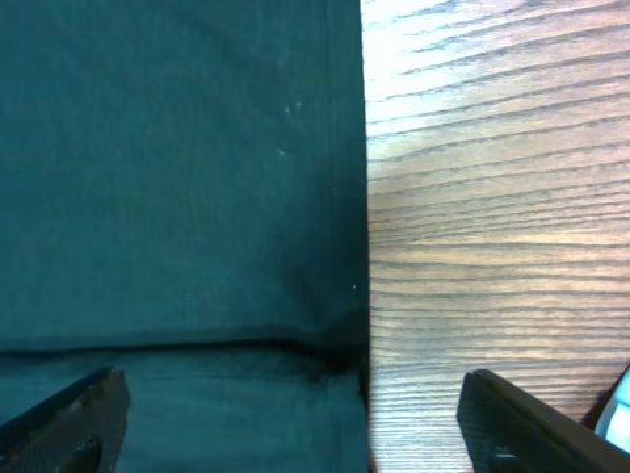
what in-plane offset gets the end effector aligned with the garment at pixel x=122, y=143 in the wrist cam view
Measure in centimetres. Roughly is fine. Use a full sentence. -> The gripper is lined up with the garment at pixel x=122, y=143 once it moves 10cm to the left and 2cm up.
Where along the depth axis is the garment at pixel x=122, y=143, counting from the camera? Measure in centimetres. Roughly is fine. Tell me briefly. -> The depth at the garment at pixel x=122, y=143 is 25cm.
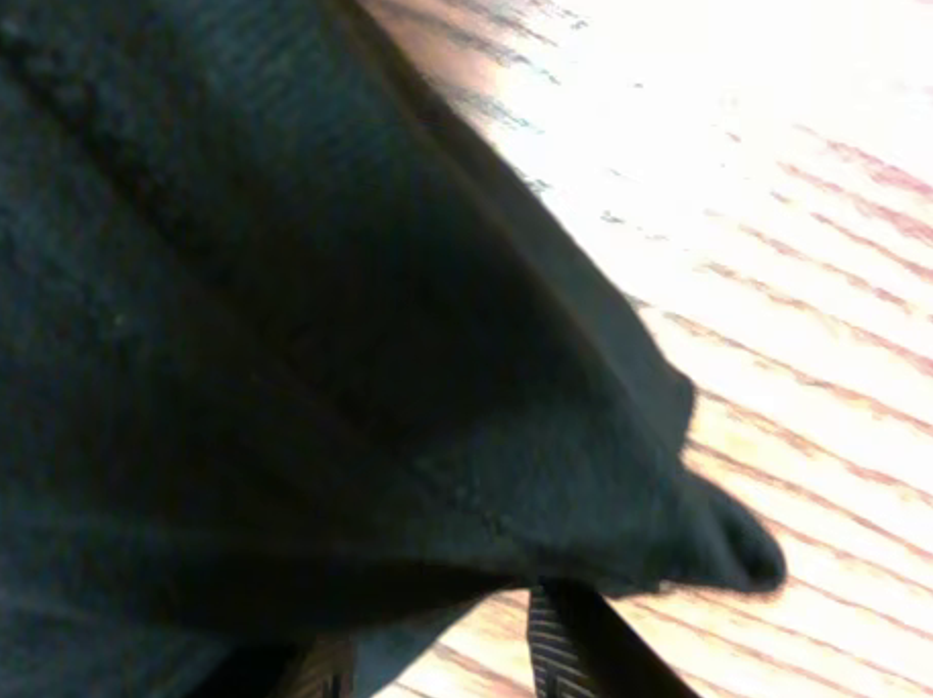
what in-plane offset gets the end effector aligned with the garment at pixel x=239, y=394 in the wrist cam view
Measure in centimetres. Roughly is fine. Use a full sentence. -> The gripper is lined up with the garment once it moves 3cm to the left and 3cm up.
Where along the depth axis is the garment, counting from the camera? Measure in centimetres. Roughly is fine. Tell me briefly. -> The depth at the garment is 9cm.
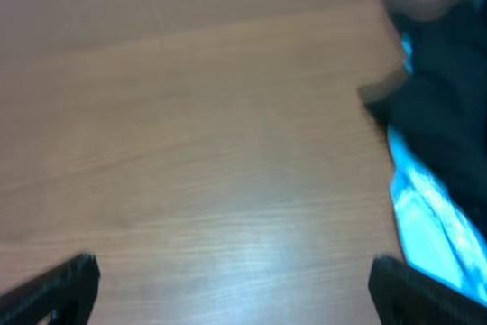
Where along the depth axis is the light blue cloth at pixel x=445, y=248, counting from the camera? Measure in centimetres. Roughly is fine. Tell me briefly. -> The depth at the light blue cloth is 31cm.
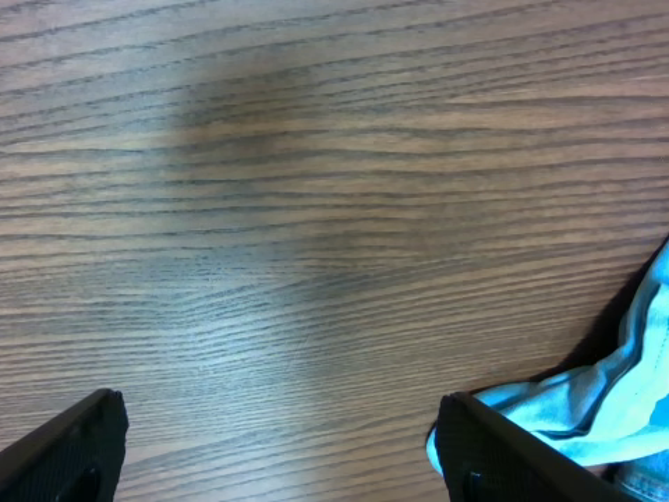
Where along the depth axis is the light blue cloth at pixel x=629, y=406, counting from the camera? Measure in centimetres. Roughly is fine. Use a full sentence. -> The depth at the light blue cloth at pixel x=629, y=406 is 21cm.
